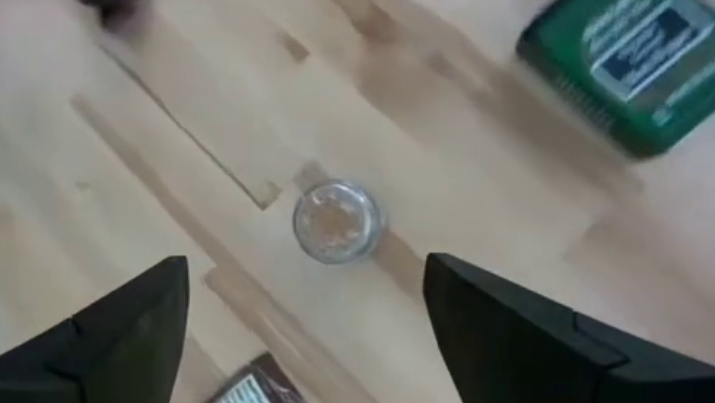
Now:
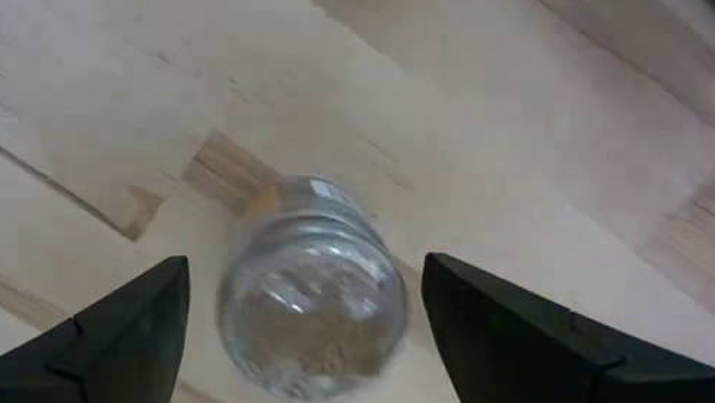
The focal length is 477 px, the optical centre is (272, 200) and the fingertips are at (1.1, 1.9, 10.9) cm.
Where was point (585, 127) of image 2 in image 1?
[519, 184]
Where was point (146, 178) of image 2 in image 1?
[276, 178]
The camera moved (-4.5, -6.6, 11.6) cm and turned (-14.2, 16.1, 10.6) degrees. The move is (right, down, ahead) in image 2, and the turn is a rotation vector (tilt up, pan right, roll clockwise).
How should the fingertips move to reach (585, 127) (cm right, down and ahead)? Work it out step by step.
In image 1: (519, 184)
Lens distortion: small
Without the rotation = (519, 184) rotated by (14.2, -16.1, -10.6) degrees = (358, 38)
Disparity in x = 358 - 585 = -227 px
Pixels from centre = 358 - 272 = 86 px
Depth = (focal length * move right - pixels from centre * move ahead) / disparity = (477 * (-4.5) - 86 * 11.6) / (-227) = (-2146.5 - 997.6) / (-227) = -3144.1 / (-227) = 13.9 cm
Right of the camera = (x - centre x) * depth / focal length = (585 - 272) * 13.9 / 477 = 9.1 cm
Down from the camera = (y - centre y) * depth / focal length = (127 - 200) * 13.9 / 477 = -2.1 cm
Offset = (right, down, depth) - fingertips = (9.1, -2.1, 13.9) - (1.1, 1.9, 10.9) = (8.0, -4.0, 3.0) cm
Between the fingers? no
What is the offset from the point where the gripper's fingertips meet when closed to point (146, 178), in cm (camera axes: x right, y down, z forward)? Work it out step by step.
In image 1: (276, 178)
Lens distortion: small
Without the rotation = (276, 178) rotated by (14.2, -16.1, -10.6) degrees = (120, 65)
Disparity in y = 65 - 178 = -113 px
Pixels from centre = 65 - 200 = -135 px
Depth = (focal length * move down - pixels from centre * move ahead) / disparity = (477 * (-6.6) - (-135) * 11.6) / (-113) = (-3148.2 - (-1566)) / (-113) = -1582.2 / (-113) = 14.0 cm
Right of the camera = (x - centre x) * depth / focal length = (146 - 272) * 14.0 / 477 = -3.7 cm
Down from the camera = (y - centre y) * depth / focal length = (178 - 200) * 14.0 / 477 = -0.6 cm
Offset = (right, down, depth) - fingertips = (-3.7, -0.6, 14.0) - (1.1, 1.9, 10.9) = (-4.8, -2.5, 3.1) cm
Between the fingers? no
